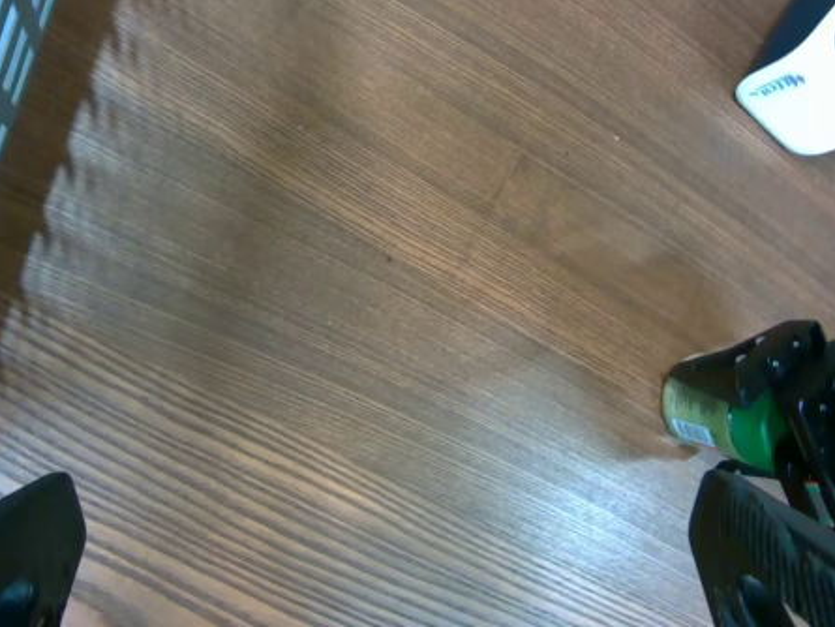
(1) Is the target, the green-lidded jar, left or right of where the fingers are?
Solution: right
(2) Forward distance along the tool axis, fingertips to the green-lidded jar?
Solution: roughly 212 mm
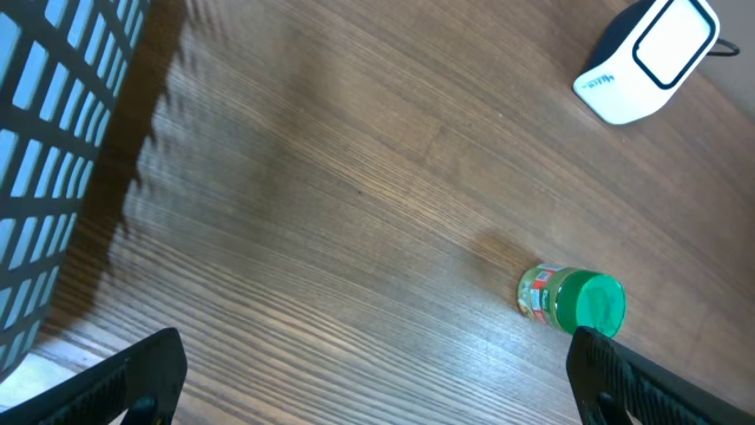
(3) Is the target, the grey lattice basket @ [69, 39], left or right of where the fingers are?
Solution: left
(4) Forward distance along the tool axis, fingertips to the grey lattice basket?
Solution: roughly 117 mm
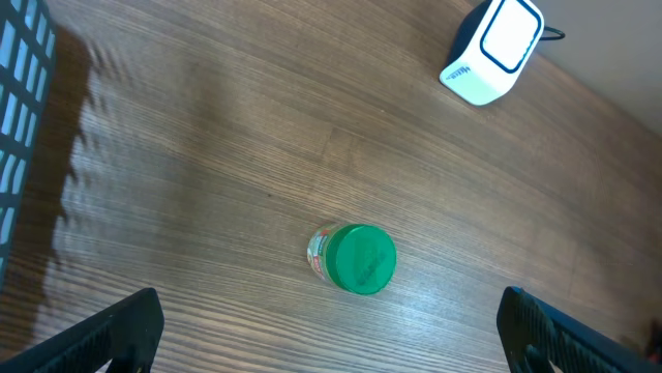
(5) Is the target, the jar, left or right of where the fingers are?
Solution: right
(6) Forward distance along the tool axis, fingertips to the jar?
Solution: roughly 180 mm
